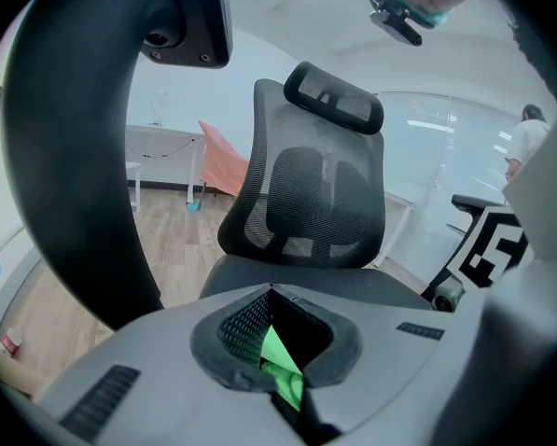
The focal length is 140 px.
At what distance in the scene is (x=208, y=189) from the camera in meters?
1.838

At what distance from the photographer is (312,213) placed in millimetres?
346

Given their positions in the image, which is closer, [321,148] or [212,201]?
[321,148]

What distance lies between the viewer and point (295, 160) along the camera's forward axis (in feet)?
1.082

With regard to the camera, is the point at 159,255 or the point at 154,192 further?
the point at 154,192

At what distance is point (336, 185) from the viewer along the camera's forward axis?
36.6cm

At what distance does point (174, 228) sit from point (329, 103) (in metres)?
1.268

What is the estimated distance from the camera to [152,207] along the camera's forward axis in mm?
1128

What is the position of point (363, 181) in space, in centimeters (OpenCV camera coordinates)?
(26.5, -12.7, 39.1)

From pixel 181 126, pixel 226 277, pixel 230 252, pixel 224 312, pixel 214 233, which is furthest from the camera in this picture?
pixel 181 126

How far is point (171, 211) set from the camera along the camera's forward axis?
3.891 feet

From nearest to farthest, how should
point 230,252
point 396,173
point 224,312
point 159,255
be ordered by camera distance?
1. point 224,312
2. point 230,252
3. point 159,255
4. point 396,173

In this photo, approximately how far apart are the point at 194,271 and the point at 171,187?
161.5cm

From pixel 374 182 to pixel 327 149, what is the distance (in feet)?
0.643

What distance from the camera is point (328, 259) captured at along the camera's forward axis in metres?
0.391

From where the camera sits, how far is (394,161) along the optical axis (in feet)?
5.160

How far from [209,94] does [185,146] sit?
794 mm

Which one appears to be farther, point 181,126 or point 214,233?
point 181,126

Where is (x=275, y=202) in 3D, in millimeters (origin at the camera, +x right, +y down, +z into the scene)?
(-6, -45, 311)

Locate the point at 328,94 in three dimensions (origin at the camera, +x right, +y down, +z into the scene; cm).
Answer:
(17.0, -41.8, 34.7)

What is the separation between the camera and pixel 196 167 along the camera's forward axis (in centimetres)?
162.0

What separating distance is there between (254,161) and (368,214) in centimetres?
35.6

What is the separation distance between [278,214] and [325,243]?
159 millimetres
